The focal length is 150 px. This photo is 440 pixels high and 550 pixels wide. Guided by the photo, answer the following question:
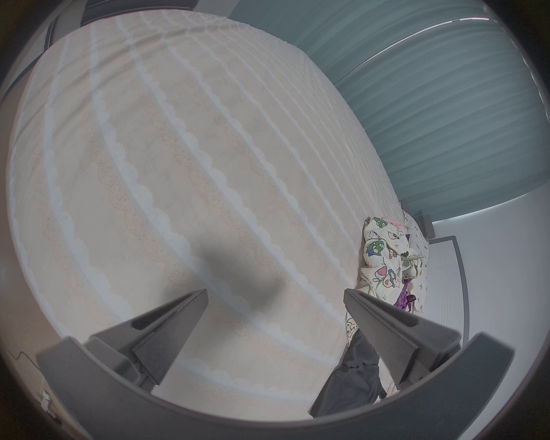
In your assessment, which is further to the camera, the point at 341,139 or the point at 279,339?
the point at 341,139

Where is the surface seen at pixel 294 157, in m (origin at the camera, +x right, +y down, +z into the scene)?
(0.037, -0.110, 0.250)

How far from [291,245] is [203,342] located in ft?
0.50

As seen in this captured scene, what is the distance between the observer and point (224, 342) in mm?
118

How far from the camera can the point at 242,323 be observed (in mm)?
135

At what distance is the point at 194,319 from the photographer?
71mm

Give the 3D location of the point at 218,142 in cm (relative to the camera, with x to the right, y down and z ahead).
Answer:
(-7.0, -9.7, 16.6)

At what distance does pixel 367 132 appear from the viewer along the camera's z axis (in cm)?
110.1

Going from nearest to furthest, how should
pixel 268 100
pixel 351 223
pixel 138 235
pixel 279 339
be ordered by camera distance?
1. pixel 138 235
2. pixel 279 339
3. pixel 268 100
4. pixel 351 223

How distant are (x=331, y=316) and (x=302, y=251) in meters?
0.14

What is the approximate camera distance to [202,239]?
0.13 m

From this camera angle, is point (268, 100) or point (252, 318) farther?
point (268, 100)

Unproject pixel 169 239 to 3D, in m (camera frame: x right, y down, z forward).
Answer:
(-0.093, 0.017, 0.116)

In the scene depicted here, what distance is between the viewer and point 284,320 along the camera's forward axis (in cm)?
16.5

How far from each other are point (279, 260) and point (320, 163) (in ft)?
0.75

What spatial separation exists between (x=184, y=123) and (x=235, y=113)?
0.08 meters

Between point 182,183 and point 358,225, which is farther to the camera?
point 358,225

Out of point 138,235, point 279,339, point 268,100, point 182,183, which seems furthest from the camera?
point 268,100

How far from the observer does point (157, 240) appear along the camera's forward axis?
0.355 ft

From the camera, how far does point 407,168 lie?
106.4 centimetres

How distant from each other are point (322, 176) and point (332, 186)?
1.45 inches

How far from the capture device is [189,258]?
0.402 feet

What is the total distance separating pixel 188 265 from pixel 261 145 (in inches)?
7.36
